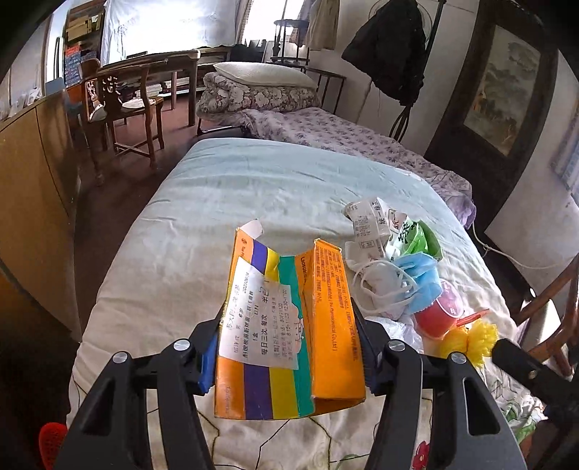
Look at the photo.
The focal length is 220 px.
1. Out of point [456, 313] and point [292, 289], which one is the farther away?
Point [456, 313] is more distant.
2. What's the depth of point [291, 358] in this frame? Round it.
Around 0.09m.
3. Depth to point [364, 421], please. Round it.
Maybe 0.11m.
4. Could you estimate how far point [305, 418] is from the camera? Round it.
Looks like 0.11m.
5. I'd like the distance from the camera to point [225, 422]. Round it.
Depth: 0.10m.
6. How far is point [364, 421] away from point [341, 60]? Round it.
2.14m
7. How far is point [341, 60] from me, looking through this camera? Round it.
Around 1.37m.
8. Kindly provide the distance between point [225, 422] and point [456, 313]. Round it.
Close to 0.19m.
